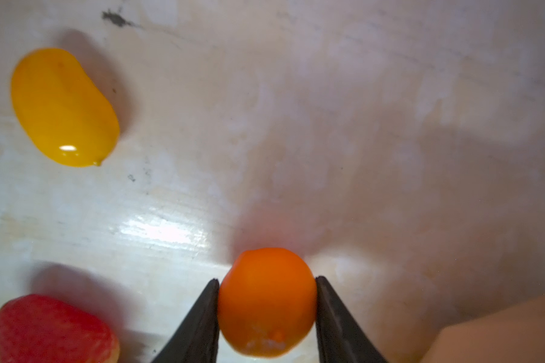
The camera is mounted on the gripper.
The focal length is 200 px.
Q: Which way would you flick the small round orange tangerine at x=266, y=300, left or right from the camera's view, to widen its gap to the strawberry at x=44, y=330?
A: right
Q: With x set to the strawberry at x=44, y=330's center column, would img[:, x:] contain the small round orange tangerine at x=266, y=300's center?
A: yes
